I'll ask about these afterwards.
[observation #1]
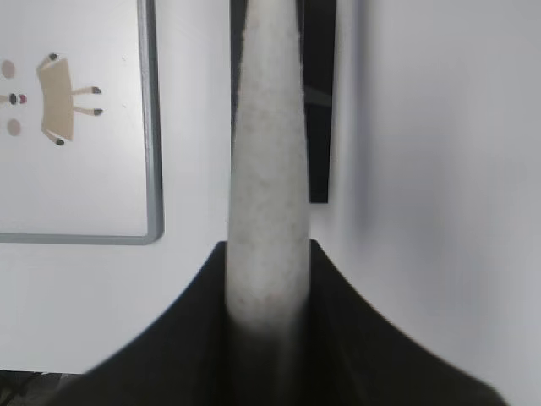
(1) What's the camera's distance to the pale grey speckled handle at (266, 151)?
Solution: The pale grey speckled handle at (266, 151) lies at roughly 3.6 inches from the camera.
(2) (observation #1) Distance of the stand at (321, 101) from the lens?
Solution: The range from the camera to the stand at (321, 101) is 11.7 inches.
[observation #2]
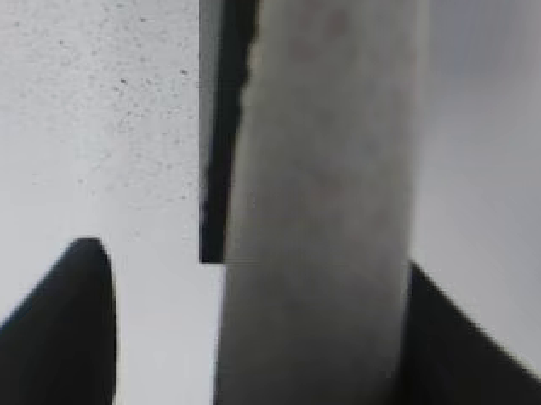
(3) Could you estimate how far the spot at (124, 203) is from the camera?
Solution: The camera sees the spot at (124, 203) at a depth of 9.3 inches.
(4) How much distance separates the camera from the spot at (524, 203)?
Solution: The estimated depth of the spot at (524, 203) from the camera is 9.7 inches.
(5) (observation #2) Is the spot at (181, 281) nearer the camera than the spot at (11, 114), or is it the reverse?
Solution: Between the spot at (181, 281) and the spot at (11, 114), the one more in the foreground is the spot at (11, 114).
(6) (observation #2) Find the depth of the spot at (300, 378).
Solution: The spot at (300, 378) lies at roughly 3.6 inches from the camera.
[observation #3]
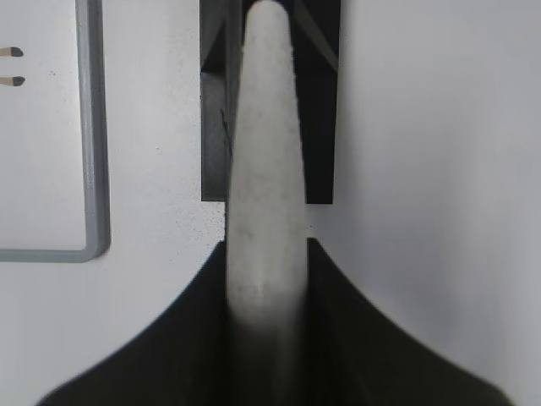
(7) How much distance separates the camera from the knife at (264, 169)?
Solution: As far as I can tell, the knife at (264, 169) is 3.6 inches from the camera.
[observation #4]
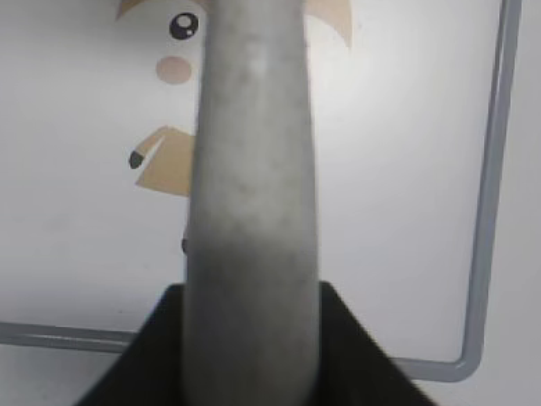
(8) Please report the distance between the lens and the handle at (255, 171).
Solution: The distance between the lens and the handle at (255, 171) is 3.5 inches.
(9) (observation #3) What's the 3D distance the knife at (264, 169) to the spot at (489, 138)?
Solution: Measured in 3D, the distance from the knife at (264, 169) to the spot at (489, 138) is 7.6 inches.
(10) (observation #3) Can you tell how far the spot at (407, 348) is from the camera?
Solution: The distance between the lens and the spot at (407, 348) is 2.7 inches.
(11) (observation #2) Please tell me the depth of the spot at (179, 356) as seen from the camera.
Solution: The camera's distance to the spot at (179, 356) comes out to 10.6 inches.
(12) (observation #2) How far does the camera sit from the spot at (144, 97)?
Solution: Along the camera's viewing axis, the spot at (144, 97) is 8.6 inches out.
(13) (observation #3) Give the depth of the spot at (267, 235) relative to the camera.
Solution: The spot at (267, 235) appears at a camera distance of 3.5 inches.
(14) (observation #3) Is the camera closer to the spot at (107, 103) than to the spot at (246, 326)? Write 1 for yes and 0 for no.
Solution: 0
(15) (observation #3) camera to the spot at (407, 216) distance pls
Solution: The range from the camera to the spot at (407, 216) is 9.7 inches.
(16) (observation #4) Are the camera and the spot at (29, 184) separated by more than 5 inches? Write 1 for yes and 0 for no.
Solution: 1
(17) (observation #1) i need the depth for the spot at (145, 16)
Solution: The z-distance from the camera to the spot at (145, 16) is 11.9 inches.
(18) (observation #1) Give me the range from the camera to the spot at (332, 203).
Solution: The distance between the lens and the spot at (332, 203) is 13.2 inches.
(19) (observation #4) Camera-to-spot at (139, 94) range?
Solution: The camera is separated from the spot at (139, 94) by 10.0 inches.
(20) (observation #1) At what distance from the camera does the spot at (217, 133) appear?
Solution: From where the picture was taken, the spot at (217, 133) is about 12.8 inches away.
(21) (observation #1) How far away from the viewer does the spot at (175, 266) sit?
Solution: The distance from the camera to the spot at (175, 266) is 13.7 inches.
